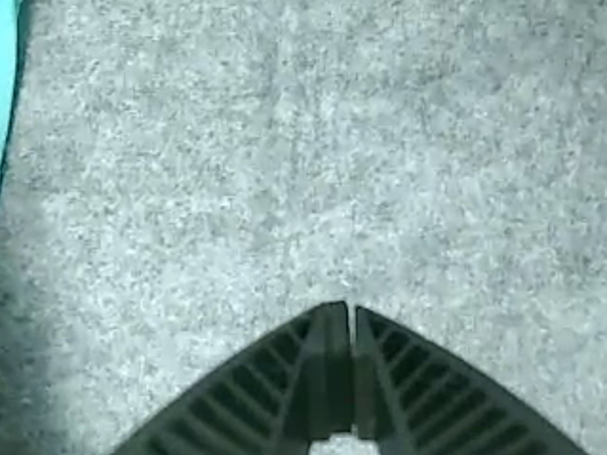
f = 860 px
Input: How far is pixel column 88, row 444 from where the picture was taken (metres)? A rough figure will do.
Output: 0.23 m
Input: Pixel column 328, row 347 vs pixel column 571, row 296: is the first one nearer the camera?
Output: Yes
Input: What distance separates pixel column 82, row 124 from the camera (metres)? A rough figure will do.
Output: 0.22 m
